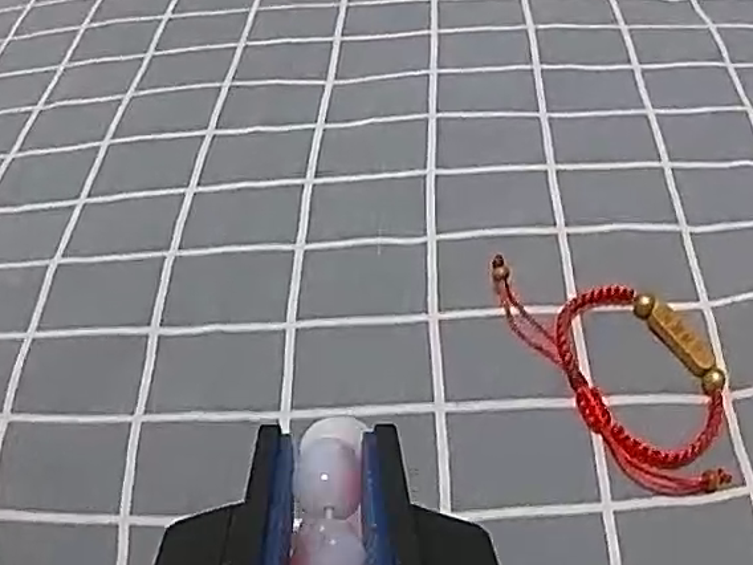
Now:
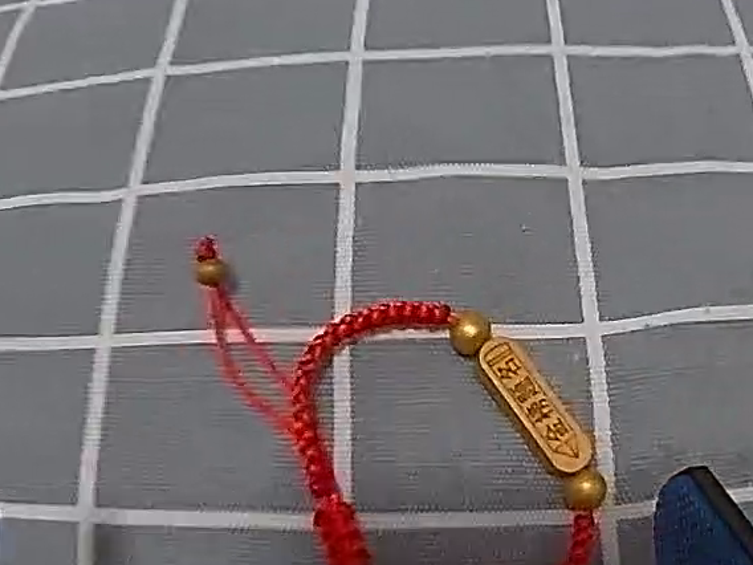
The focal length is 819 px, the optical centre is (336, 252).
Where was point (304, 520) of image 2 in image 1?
[569, 401]
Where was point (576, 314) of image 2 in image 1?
[695, 297]
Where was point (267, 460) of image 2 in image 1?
[543, 373]
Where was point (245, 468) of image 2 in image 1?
[531, 377]
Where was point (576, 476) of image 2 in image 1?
[709, 372]
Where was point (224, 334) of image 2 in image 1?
[509, 310]
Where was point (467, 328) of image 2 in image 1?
[644, 301]
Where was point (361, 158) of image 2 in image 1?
[566, 221]
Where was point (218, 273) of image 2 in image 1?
[505, 274]
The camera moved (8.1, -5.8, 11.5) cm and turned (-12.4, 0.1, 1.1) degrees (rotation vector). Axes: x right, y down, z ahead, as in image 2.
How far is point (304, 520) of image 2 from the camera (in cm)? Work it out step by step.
In image 1: (569, 401)
Lens distortion: too large to triangulate
Depth by eye: about 14.4 cm
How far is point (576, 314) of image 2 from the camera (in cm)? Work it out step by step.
In image 1: (695, 297)
Lens distortion: too large to triangulate
Depth by eye: about 15.7 cm
